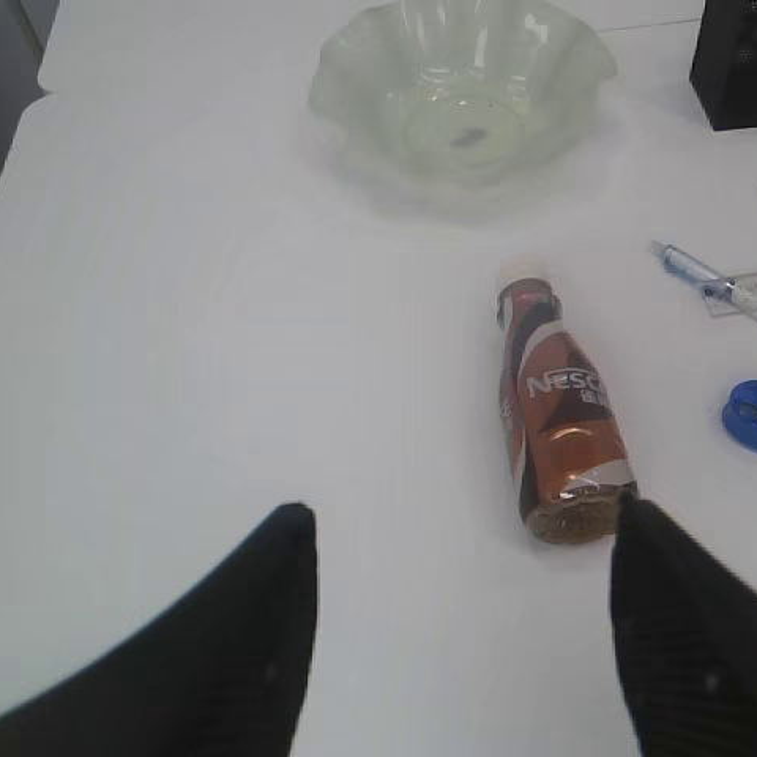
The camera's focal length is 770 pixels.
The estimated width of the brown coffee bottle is 2.1 inches.
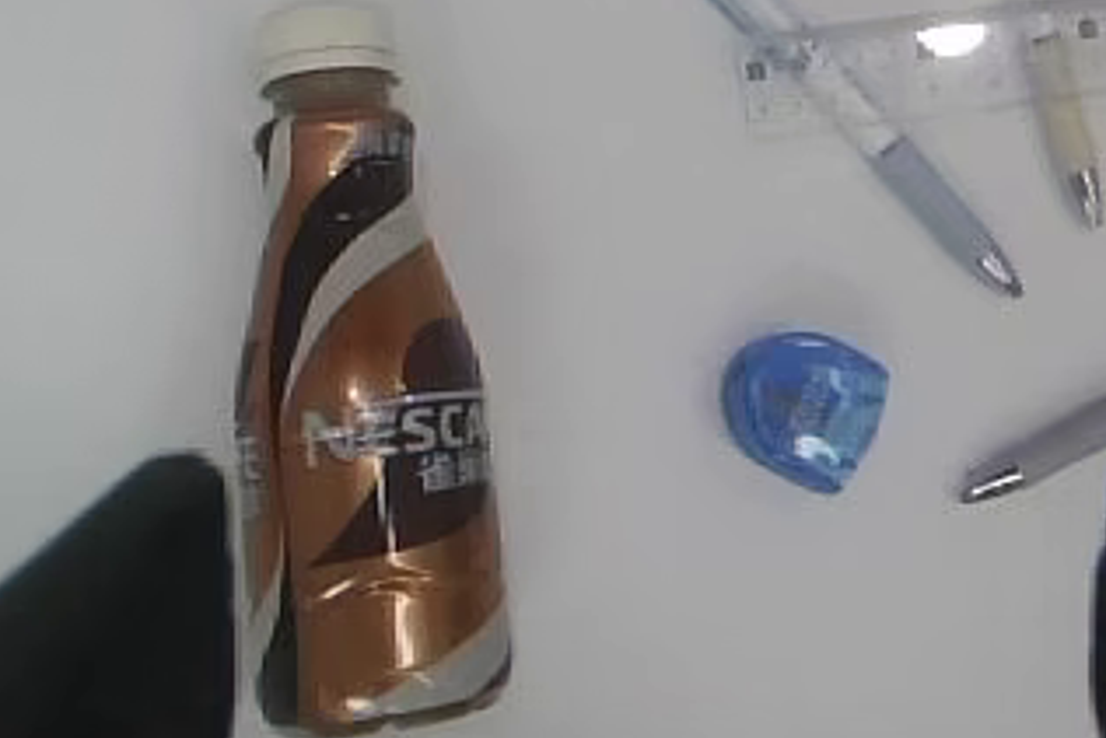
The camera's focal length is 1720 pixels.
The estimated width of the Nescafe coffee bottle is 2.0 inches.
